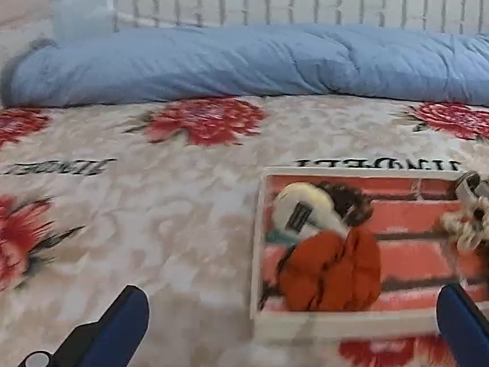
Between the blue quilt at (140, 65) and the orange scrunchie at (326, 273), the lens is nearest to the orange scrunchie.
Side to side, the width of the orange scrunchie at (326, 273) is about 9 cm.
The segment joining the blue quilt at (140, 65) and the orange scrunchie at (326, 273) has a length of 75 cm.
